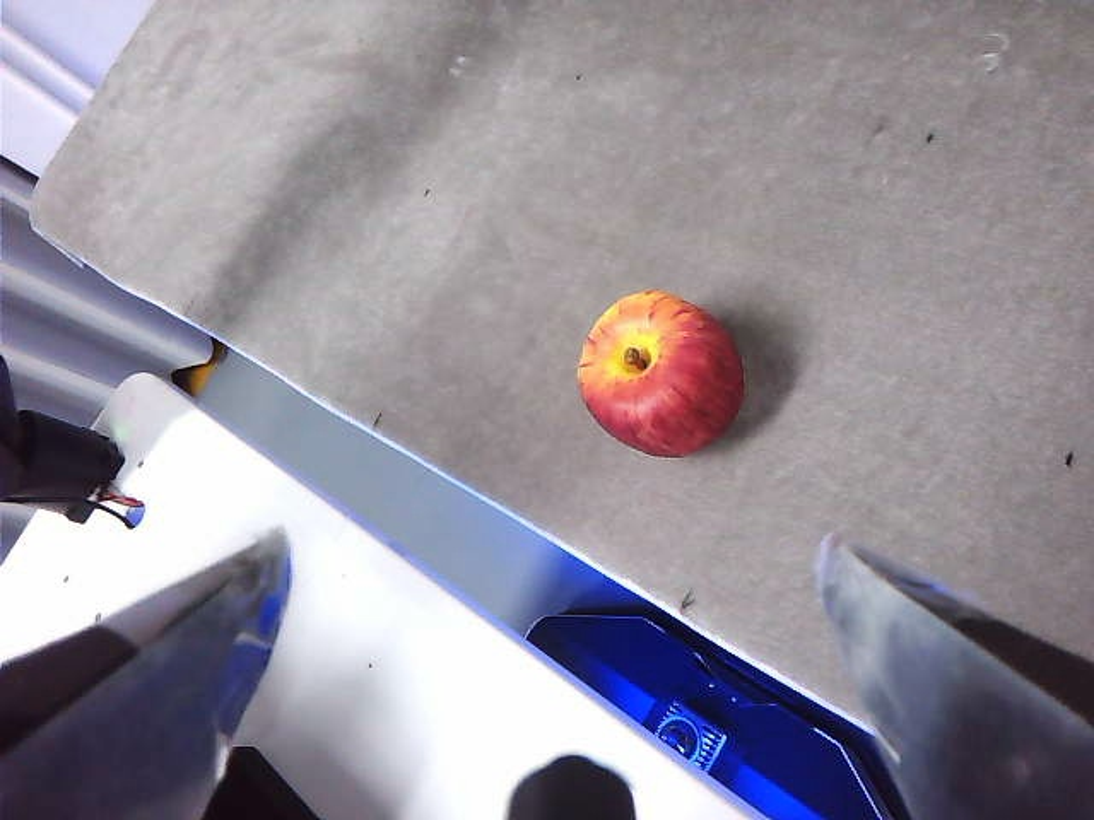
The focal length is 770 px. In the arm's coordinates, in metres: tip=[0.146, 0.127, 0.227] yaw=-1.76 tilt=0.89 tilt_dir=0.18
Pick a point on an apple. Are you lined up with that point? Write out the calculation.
Apple: pixel (660, 373)
Where the gripper would land if lowered vertically: (771, 683)
Offset right in the picture ≈ -0.021 m
Offset up in the picture ≈ 0.116 m
Picture right, in the arm's axes = (cos(yaw), sin(yaw)) = (cos(-1.76), sin(-1.76)) = (-0.188, -0.982)
Picture up, in the arm's axes = (-sin(yaw), cos(yaw)) = (0.982, -0.188)
Move = offset right · picture right + offset up · picture up = -0.021 · (-0.188, -0.982) + 0.116 · (0.982, -0.188) = (0.118, -0.001) m
New position = tip + move = (0.146, 0.127) + (0.118, -0.001) = (0.264, 0.126) m
Length of the move = √(0.118² + (-0.001)²) = 0.118 m
Lined up (within 0.02 m)? 0.118 ≥ 0.02, so no
